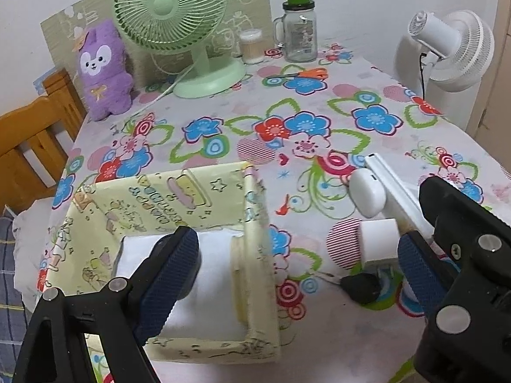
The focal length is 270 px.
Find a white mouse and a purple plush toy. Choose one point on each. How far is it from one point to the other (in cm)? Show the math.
White mouse: pixel (367, 192), depth ≈ 26.9 cm
Purple plush toy: pixel (108, 83), depth ≈ 46.8 cm
Offset in the image plane ≈ 52.3 cm
Depth offset = 46.8 − 26.9 = 19.9 cm
Distance = √(offset in the image plane² + depth offset²) = √(52.3² + 19.9²) = 56.0 cm
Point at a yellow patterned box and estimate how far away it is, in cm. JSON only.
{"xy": [207, 198], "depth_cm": 23.8}
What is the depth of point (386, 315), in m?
0.205
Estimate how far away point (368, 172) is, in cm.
28.0
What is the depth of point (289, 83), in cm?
52.6
